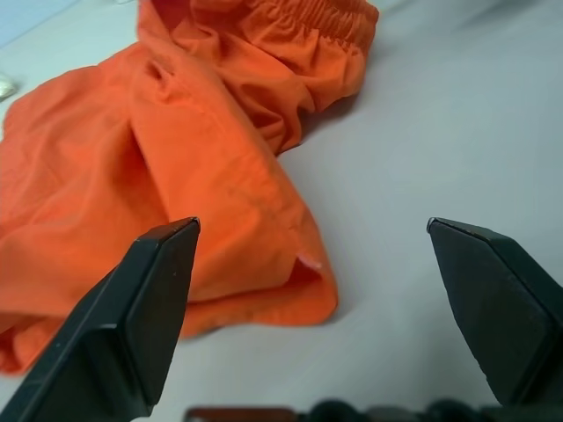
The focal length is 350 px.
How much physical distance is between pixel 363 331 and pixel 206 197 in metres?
0.09

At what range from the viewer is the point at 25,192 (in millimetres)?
207

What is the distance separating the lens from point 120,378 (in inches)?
2.47

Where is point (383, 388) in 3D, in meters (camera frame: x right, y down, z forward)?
(0.035, 0.061, 0.121)

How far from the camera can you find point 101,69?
296mm

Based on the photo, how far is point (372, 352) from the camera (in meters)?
0.13

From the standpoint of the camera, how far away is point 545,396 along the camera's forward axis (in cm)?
6.2

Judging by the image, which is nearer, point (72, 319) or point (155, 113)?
point (72, 319)

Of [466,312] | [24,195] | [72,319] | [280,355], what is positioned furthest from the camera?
[24,195]

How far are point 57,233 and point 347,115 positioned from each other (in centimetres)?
17.7

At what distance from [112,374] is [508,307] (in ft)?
0.25

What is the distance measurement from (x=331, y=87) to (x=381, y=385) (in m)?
0.17

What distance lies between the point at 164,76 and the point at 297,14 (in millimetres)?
89

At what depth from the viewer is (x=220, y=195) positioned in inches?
5.89

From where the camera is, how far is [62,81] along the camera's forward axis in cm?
28.8

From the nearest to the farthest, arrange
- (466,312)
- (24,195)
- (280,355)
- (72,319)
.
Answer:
(72,319) < (466,312) < (280,355) < (24,195)

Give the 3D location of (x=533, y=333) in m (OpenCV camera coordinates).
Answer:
(0.045, 0.022, 0.062)

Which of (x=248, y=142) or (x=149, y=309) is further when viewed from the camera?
(x=248, y=142)

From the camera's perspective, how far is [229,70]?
0.692 feet

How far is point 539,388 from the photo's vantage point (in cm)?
6.3

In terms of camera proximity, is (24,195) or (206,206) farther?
(24,195)

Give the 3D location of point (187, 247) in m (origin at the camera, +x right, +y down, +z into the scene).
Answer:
(-0.025, 0.009, 0.094)
